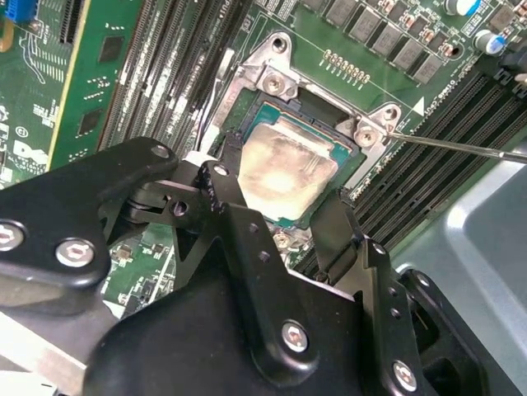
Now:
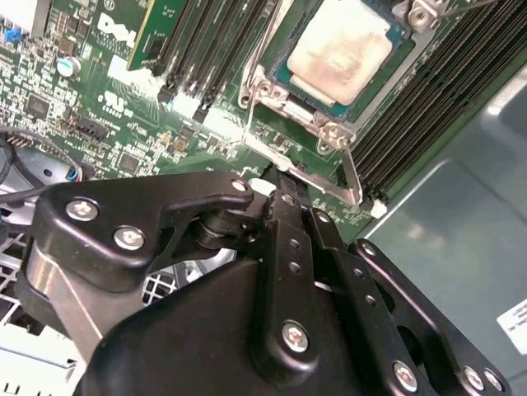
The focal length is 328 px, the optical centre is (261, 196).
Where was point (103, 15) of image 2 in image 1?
[17, 142]
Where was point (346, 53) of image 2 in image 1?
[287, 174]
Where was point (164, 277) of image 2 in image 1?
hidden
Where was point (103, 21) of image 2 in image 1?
[19, 148]
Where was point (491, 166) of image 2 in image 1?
[450, 290]
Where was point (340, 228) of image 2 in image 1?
hidden
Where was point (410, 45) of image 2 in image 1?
[361, 157]
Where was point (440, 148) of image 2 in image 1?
[402, 248]
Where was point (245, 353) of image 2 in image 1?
on the gripper
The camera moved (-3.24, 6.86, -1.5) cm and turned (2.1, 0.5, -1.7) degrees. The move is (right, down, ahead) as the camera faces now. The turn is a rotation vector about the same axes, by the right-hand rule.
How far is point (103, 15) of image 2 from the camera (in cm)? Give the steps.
In image 1: (17, 142)
Lens distortion: small
With the camera's turn undone = (17, 142) rotated by (-2.1, -0.5, 1.7) degrees = (15, 147)
Disparity in y = 147 − 15 = 132 px
Pixels from centre = 147 − 196 = -49 px
Depth = (focal length × move down − pixels from centre × move ahead) / disparity = (328 × 6.86 − (-49) × (-1.5)) / 132 = (2250.08 − 73.5) / 132 = 2176.58 / 132 = 16.5 cm
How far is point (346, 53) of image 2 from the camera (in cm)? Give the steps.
In image 1: (287, 174)
Lens distortion: small
With the camera's turn undone = (287, 174) rotated by (-2.1, -0.5, 1.7) degrees = (285, 187)
Disparity in y = 187 − 53 = 134 px
Pixels from centre = 187 − 196 = -9 px
Depth = (focal length × move down − pixels from centre × move ahead) / disparity = (328 × 6.86 − (-9) × (-1.5)) / 134 = (2250.08 − 13.5) / 134 = 2236.58 / 134 = 16.7 cm
